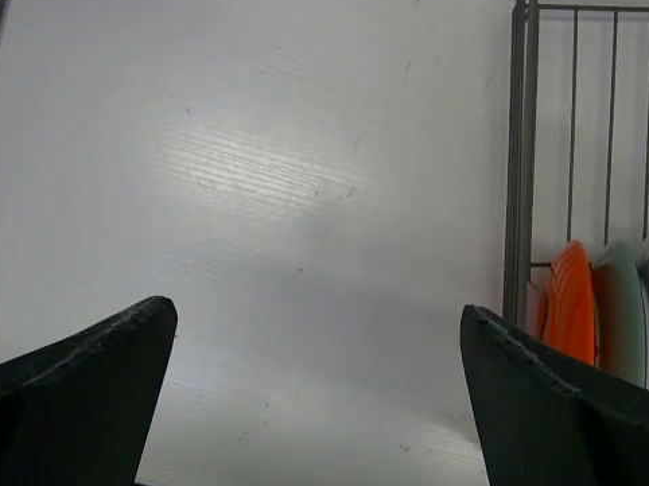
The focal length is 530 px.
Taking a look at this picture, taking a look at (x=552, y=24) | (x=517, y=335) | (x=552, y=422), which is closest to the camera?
(x=552, y=422)

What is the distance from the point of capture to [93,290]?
42.1 cm

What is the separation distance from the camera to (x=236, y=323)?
0.42 metres

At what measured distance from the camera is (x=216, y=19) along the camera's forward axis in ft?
1.34

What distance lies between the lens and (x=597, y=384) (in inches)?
3.37

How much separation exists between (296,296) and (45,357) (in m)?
0.32

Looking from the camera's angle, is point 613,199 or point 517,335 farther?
point 613,199

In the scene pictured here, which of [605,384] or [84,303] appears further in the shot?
[84,303]

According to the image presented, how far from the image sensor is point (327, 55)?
0.41m

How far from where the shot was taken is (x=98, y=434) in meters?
0.11

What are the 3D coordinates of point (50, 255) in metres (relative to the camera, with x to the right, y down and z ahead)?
(-0.216, 0.010, 0.419)

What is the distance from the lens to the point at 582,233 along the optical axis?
16.29 inches

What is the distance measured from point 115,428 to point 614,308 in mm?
284

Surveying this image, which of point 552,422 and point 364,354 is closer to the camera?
point 552,422

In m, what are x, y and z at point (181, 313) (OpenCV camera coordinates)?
(-0.114, 0.056, 0.422)

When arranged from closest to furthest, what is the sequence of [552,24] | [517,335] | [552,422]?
[552,422] < [517,335] < [552,24]

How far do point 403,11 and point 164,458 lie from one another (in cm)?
40.3

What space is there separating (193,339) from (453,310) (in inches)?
8.23

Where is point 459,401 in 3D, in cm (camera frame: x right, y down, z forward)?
(11.0, 12.9, 42.5)

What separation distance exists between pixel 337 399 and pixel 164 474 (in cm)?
15.5

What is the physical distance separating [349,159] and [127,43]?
19.2cm

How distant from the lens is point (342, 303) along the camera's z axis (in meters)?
0.42

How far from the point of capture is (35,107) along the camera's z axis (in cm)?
41.3
